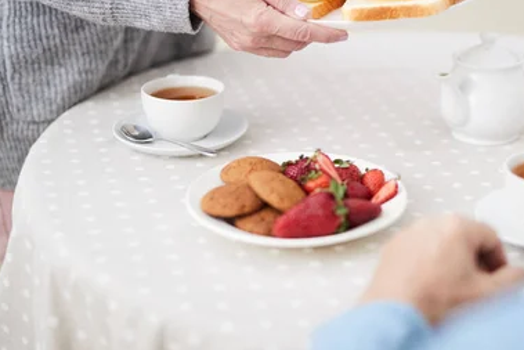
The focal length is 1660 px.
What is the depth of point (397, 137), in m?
1.78
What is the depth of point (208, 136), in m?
1.76
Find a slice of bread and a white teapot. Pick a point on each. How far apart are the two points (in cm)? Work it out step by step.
Slice of bread: pixel (393, 7), depth ≈ 176.5 cm
White teapot: pixel (488, 94), depth ≈ 173.6 cm
Difference in the image plane ≈ 13.5 cm
Depth difference = 176.5 − 173.6 = 2.9 cm
Straight-line distance = √(difference in the image plane² + depth difference²) = √(13.5² + 2.9²) = 13.8 cm
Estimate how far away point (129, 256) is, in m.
1.52
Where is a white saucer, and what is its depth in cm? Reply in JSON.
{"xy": [279, 242], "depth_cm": 148.5}
